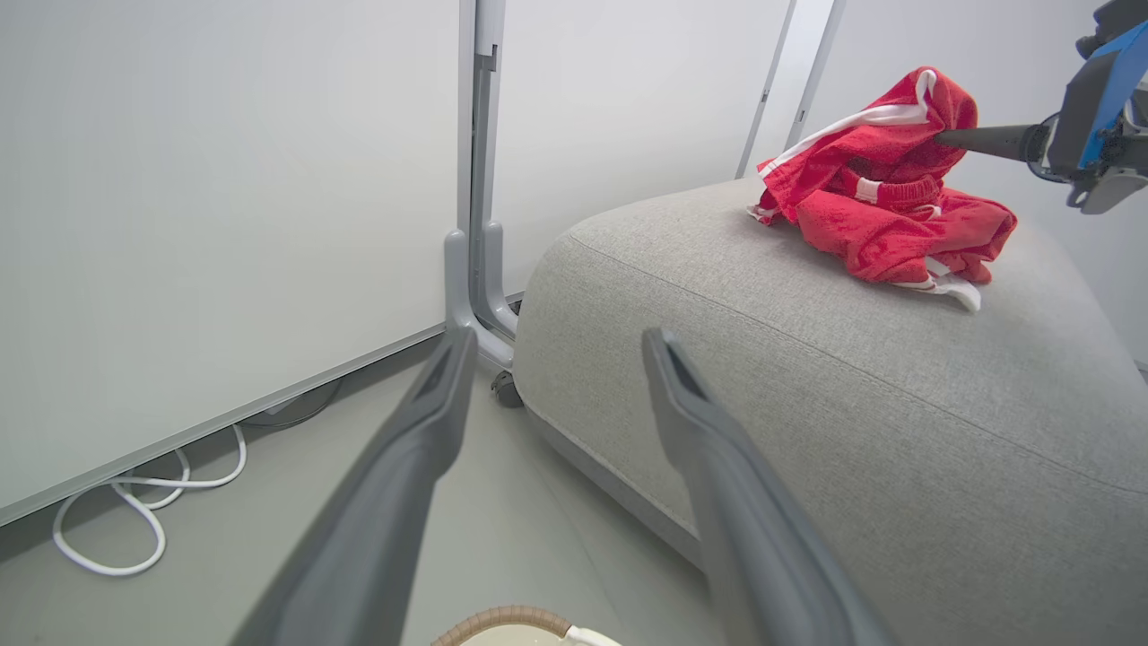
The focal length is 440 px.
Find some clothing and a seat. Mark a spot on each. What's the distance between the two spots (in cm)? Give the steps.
Clothing: at (884, 198), depth ≈ 37.8 cm
Seat: at (806, 403), depth ≈ 32.2 cm
Gap in the image plane ≈ 19.4 cm
Depth gap = 37.8 - 32.2 = 5.6 cm
Distance = sqrt(gap in the image plane^2 + depth gap^2) = sqrt(19.4^2 + 5.6^2) = 20.2 cm
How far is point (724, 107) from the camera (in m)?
1.199
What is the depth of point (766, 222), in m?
0.472
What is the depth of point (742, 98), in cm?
125.8
